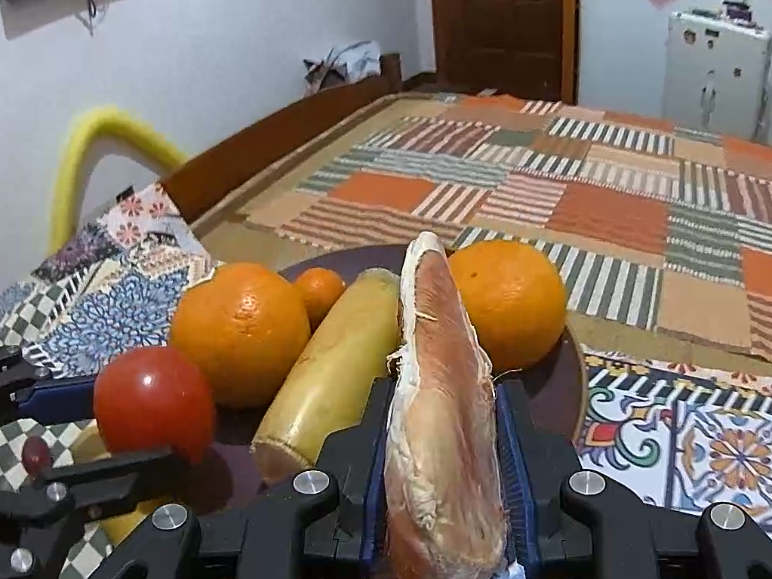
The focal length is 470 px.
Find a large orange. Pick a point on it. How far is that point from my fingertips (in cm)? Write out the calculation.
Where the fingertips would meet: pixel (445, 411), depth ~ 12.9 cm
Large orange: pixel (512, 290), depth ~ 18.5 cm
Forward = object depth - fingertip depth = 18.5 - 12.9 = 5.6 cm
Right of the fingertips ~ 2.7 cm
Down from the fingertips ~ -3.3 cm
Distance = sqrt(forward**2 + right**2 + down**2) = sqrt(5.6**2 + 2.7**2 + (-3.3)**2) = 7.0 cm
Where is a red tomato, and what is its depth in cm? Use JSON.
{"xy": [152, 395], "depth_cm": 12.5}
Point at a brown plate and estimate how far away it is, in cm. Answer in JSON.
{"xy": [227, 478], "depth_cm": 16.7}
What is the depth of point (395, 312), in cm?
20.7
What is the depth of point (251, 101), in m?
1.560
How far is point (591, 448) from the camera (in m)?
0.185
